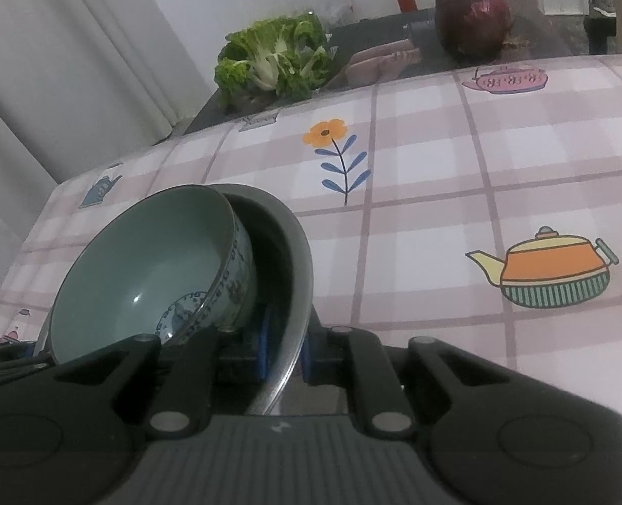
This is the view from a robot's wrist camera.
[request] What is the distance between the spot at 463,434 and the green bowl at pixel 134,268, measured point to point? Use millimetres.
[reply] 184 mm
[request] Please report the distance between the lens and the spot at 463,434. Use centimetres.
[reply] 5.3 cm
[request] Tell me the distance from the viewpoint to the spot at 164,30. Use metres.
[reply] 1.278 m
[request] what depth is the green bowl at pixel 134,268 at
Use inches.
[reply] 7.5 in
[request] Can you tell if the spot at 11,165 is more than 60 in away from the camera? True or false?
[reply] False
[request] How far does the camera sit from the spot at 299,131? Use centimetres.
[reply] 30.4 cm
